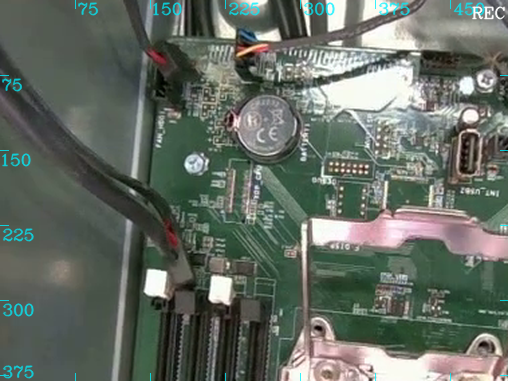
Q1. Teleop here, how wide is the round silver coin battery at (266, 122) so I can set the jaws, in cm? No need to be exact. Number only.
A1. 2

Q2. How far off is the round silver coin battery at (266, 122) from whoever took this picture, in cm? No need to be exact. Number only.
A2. 17

